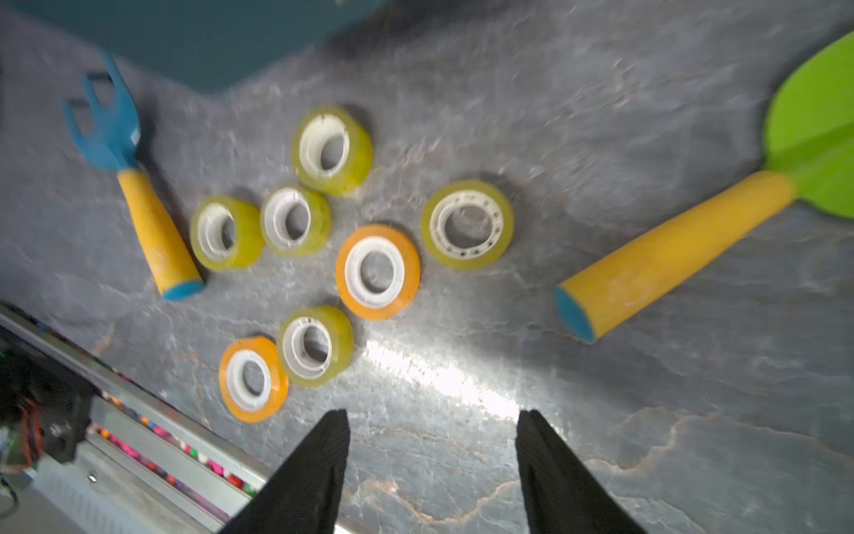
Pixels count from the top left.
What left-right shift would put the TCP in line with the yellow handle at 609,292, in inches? Right: 2.8 in.
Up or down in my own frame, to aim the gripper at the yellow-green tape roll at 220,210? Up.
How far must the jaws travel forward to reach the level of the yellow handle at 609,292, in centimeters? 3.9 cm.
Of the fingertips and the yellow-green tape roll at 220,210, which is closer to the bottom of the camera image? The fingertips.
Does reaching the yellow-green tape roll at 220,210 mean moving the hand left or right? Left.
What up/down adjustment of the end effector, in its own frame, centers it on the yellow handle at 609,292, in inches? Up: 1.0 in.
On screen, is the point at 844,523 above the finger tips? No.
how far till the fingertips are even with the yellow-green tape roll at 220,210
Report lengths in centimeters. 13.8 cm.
